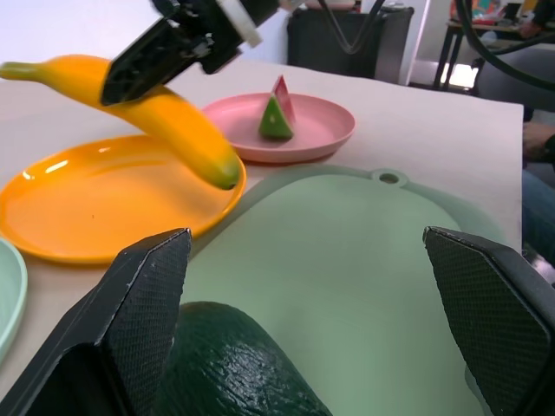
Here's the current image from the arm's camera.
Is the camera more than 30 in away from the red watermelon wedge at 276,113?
no
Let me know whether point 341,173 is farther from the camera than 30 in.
no
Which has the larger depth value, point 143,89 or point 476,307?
point 143,89
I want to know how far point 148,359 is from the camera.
2.8 in
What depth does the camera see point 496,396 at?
2.7 in
